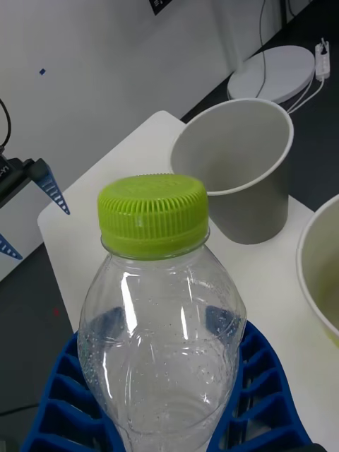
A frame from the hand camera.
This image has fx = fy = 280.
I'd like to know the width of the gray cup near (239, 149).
About 7.6 inches.

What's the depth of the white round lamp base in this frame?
About 70.5 inches.

